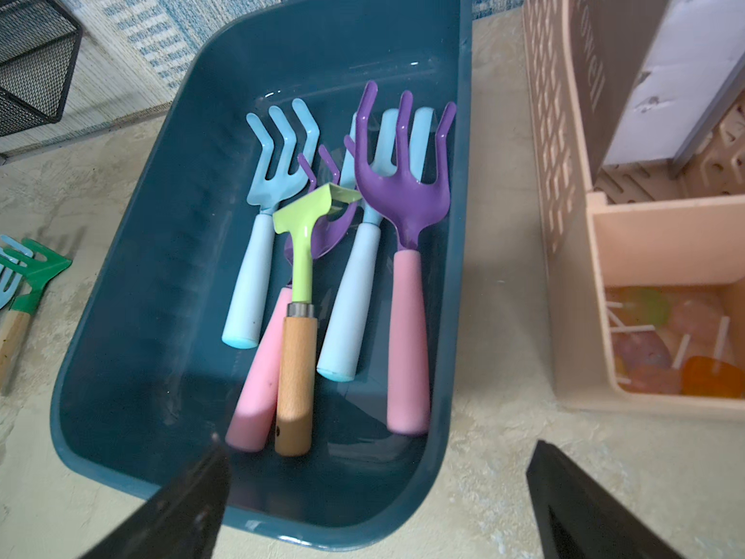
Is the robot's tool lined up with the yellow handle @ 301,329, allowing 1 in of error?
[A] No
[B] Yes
A
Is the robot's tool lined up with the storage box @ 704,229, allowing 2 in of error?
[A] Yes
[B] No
B
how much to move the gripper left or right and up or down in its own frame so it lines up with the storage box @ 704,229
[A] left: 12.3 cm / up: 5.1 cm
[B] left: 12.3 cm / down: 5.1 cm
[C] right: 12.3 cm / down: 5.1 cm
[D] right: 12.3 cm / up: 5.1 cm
D
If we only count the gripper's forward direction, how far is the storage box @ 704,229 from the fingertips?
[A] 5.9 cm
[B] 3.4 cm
A
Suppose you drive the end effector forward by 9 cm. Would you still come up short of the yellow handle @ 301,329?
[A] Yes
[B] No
A
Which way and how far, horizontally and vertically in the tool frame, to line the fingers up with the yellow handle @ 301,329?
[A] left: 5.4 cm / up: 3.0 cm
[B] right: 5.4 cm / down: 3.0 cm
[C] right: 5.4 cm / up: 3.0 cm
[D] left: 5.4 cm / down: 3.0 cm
D
